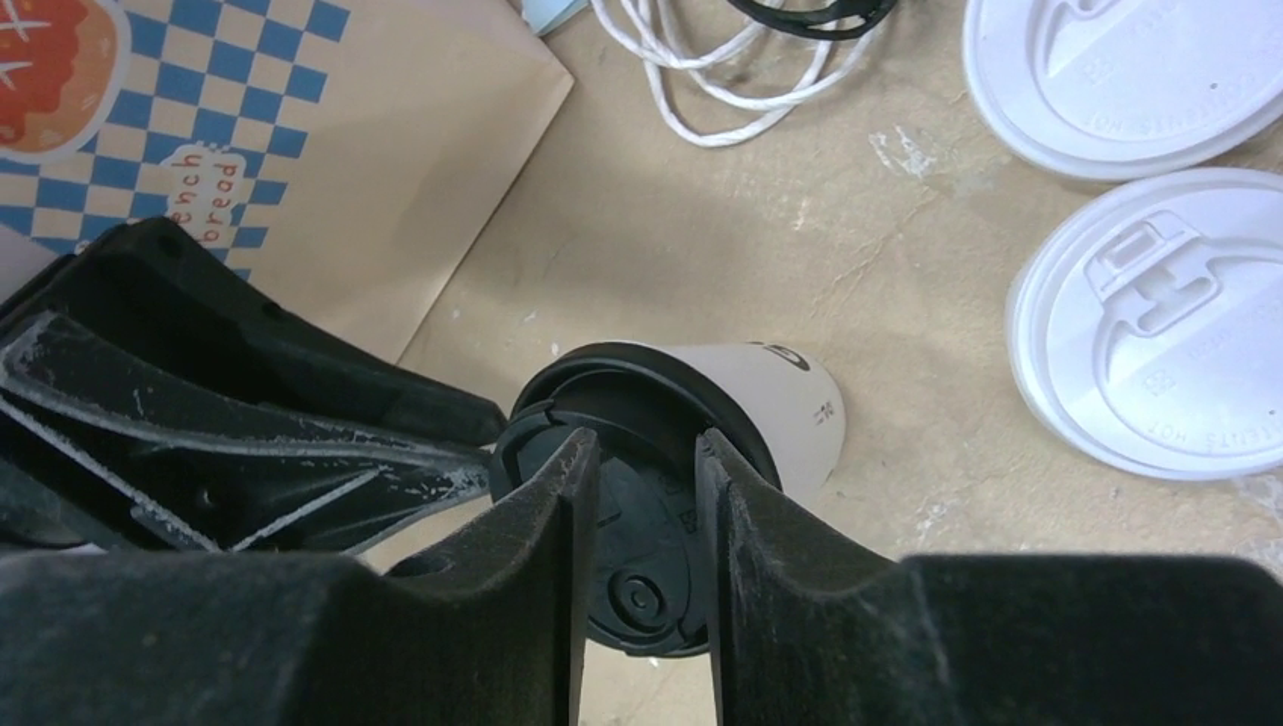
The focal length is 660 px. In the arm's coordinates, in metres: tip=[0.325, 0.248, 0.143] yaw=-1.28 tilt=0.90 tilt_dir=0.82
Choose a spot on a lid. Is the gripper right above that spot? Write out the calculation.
Lid: pixel (1147, 294)
Spot straight below the gripper: (657, 436)
Error right in the image: about 0.097 m
Error up in the image: about 0.031 m
Image right, in the arm's axes = (cos(yaw), sin(yaw)) = (cos(-1.28), sin(-1.28)) = (0.287, -0.958)
Image up, in the arm's axes = (-sin(yaw), cos(yaw)) = (0.958, 0.287)
Move = error right * image right + error up * image up = 0.097 * (0.287, -0.958) + 0.031 * (0.958, 0.287) = (0.058, -0.084) m
Goal = tip + move = (0.325, 0.248) + (0.058, -0.084) = (0.383, 0.164) m
Length of the move = sqrt(0.058^2 + (-0.084)^2) = 0.102 m
Lined up (within 0.02 m)? 0.102 >= 0.02, so no
